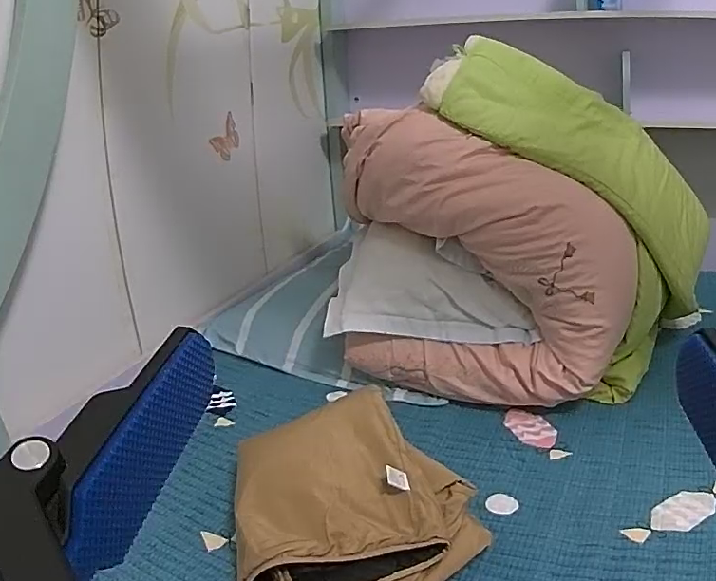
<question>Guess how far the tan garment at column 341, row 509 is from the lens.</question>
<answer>62.7 cm</answer>
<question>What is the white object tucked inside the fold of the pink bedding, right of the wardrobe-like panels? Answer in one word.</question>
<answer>Pillow</answer>
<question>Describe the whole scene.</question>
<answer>A teal patterned bed surface holds a folded brown fabric item in front and a bulky heap of pink and green bedding behind it. Pale panels with butterfly and plant decorations stand on the left, and shelves are mounted against a lilac back wall. Blue-padded black gripper jaws show at the left and right edges.</answer>
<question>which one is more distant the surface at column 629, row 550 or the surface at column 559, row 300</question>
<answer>the surface at column 559, row 300</answer>
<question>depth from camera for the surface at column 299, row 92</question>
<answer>134.4 cm</answer>
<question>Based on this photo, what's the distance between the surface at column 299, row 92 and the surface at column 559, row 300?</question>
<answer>82.7 cm</answer>
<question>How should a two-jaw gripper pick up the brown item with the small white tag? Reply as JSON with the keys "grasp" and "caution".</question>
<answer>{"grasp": "Pinch a raised fold of the fabric between the jaws and lift slowly", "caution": "Avoid pulling on the small white tag, and expect the soft fabric to sag or unfold"}</answer>
